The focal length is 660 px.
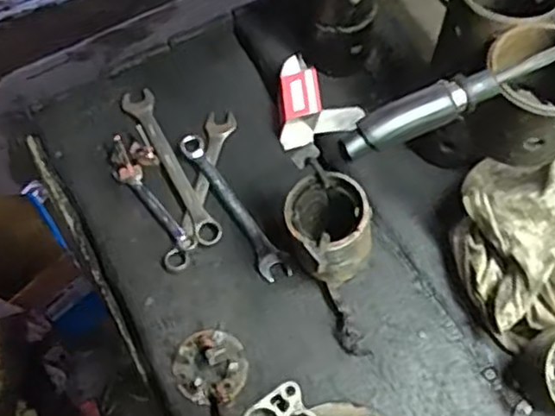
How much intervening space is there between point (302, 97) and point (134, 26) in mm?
1426

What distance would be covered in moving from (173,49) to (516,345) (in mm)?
534

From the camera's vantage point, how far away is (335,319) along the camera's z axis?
26.43 inches

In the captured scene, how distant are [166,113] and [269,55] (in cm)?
17.3

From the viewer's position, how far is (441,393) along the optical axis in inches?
24.61

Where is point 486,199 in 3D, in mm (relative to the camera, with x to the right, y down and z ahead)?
(191, -8, 605)

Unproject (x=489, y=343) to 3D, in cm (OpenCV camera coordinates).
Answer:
(20.8, 13.2, 64.9)

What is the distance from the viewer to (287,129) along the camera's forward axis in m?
0.759

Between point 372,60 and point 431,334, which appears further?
point 372,60

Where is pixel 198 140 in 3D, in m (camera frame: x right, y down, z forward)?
(-0.093, -0.080, 0.767)

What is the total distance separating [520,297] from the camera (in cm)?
58.5

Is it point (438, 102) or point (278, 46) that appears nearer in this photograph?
point (438, 102)

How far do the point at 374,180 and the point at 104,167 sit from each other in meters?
0.313

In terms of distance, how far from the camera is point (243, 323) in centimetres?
67.3

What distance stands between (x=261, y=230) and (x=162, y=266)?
11.3 cm

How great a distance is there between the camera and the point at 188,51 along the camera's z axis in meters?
0.829

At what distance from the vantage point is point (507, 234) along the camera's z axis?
1.947 ft

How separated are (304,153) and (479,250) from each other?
190 millimetres

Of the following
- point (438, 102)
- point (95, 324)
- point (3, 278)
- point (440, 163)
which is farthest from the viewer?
point (3, 278)

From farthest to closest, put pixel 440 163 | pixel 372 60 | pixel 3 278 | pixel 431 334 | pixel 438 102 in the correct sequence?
1. pixel 3 278
2. pixel 372 60
3. pixel 440 163
4. pixel 431 334
5. pixel 438 102

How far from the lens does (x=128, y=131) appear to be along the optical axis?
0.773 metres

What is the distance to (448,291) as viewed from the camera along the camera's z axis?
0.675 metres

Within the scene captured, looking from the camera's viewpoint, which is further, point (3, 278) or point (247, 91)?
point (3, 278)
